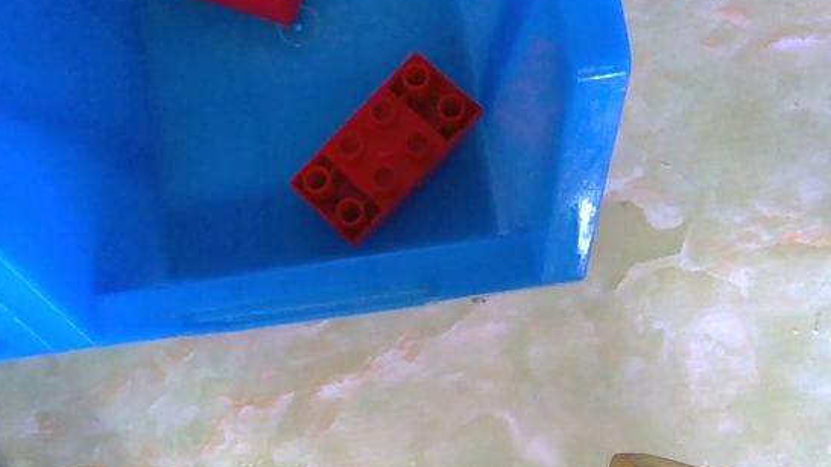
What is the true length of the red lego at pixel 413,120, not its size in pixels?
2.5 inches

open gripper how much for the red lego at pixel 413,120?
1.3 inches

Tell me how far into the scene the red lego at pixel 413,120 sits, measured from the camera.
7.9 inches

